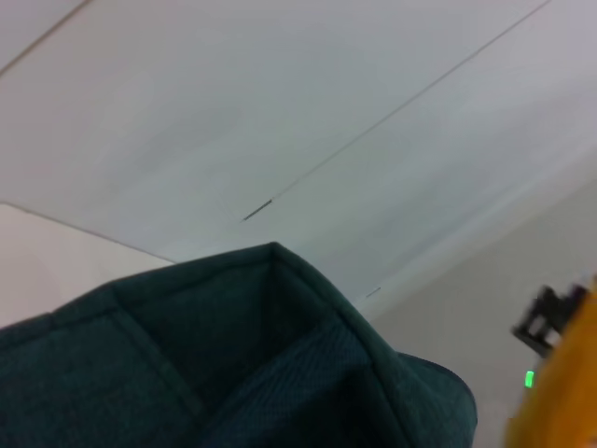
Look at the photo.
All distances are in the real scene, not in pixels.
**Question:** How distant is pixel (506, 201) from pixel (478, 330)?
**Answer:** ~45.7 centimetres

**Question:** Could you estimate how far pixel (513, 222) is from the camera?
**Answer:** ~142.9 centimetres

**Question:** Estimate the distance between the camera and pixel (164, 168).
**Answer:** ~53.8 centimetres

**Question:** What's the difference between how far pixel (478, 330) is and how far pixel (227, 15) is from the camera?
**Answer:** ~110.8 centimetres

